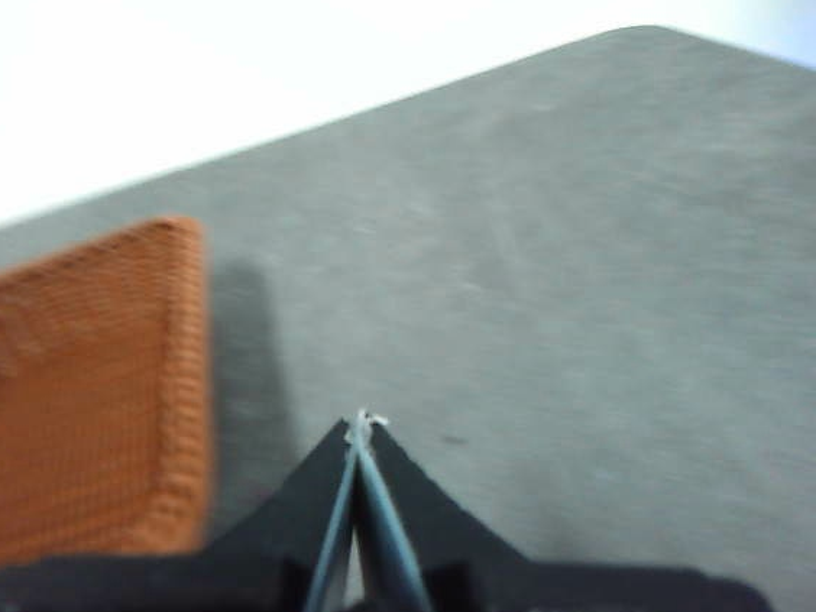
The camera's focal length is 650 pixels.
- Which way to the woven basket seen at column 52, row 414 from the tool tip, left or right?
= left
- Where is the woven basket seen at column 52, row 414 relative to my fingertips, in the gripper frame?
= 0.173 m to the left / 0.115 m down / 0.204 m forward
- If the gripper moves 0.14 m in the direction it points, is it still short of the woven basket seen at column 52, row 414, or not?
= Yes
